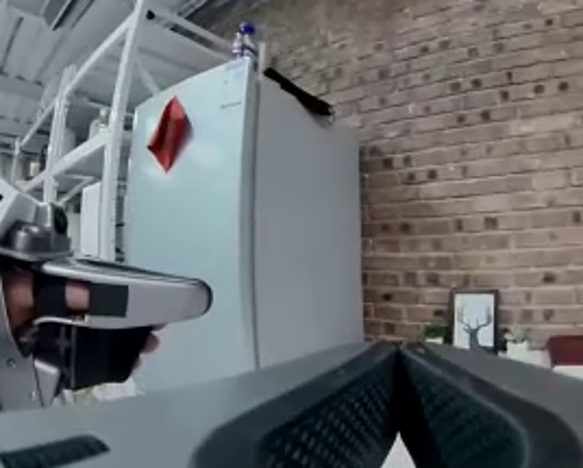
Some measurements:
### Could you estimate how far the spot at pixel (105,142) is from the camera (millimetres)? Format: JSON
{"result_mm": 1040}

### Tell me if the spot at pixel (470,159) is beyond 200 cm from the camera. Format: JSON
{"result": false}

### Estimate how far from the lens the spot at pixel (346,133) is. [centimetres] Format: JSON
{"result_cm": 104.3}

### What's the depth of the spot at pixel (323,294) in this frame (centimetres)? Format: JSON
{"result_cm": 93.2}

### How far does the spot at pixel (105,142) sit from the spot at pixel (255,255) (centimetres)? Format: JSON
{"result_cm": 69.1}

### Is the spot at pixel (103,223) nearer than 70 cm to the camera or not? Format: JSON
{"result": false}

